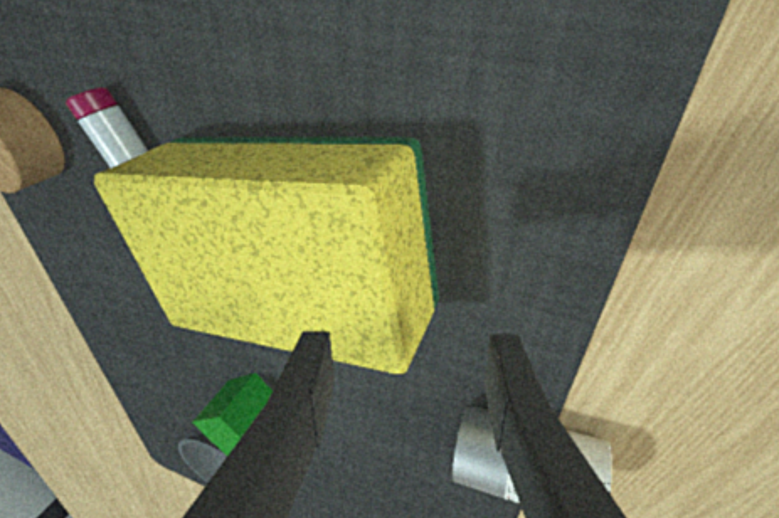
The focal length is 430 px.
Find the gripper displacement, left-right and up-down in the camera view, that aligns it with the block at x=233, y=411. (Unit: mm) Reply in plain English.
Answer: About 104 millimetres left and 131 millimetres down.
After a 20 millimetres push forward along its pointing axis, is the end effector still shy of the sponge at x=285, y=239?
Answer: yes
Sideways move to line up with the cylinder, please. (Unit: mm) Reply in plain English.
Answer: It comes to 184 millimetres left.
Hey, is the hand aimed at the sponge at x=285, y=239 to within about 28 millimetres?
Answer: no
